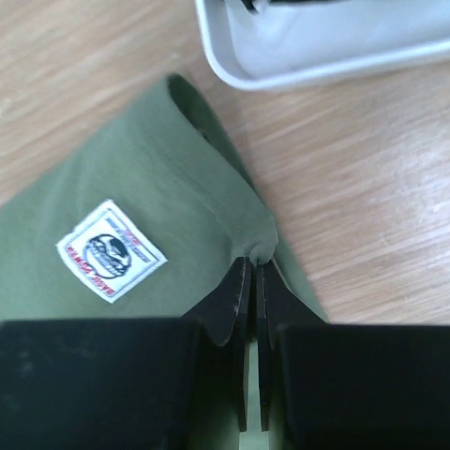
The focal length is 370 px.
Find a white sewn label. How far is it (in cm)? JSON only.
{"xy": [106, 252], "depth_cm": 18.4}
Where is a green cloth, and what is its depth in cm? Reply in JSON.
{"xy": [164, 159], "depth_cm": 16.8}
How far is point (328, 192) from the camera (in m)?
0.171
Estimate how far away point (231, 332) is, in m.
0.076
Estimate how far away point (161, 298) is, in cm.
18.7
